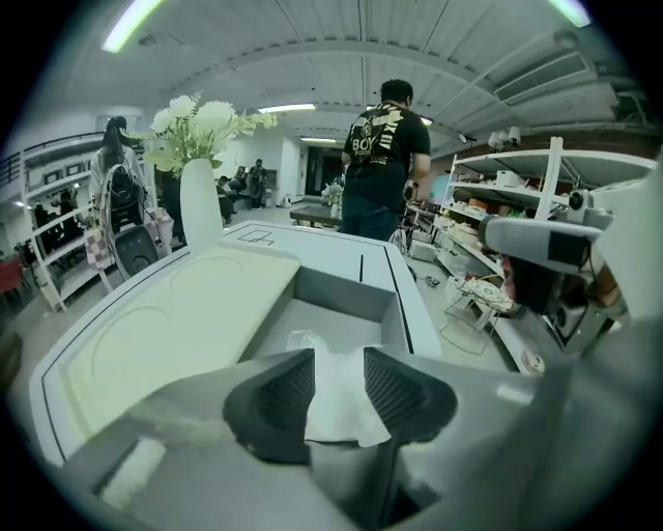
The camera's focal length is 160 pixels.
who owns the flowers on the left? Can't tell from the photo.
is the black shirt located at [383, 146] closer than 45 centimetres to the camera no
How far from the camera would you say the spot located at [312, 242] is? about 44.2 centimetres
Camera distance of point [226, 222]? about 264.9 centimetres
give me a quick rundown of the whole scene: It's a busy indoor workspace with strip lights and a beamed ceiling, seen through a fisheye lens, with a gripper holding something white and thin at the bottom. In front is a pale table with a recessed tray and white flowers at its far left. Behind it someone in a black printed T-shirt stands facing away, with cluttered white shelves on the right and more people in the background.
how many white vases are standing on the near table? Just one.
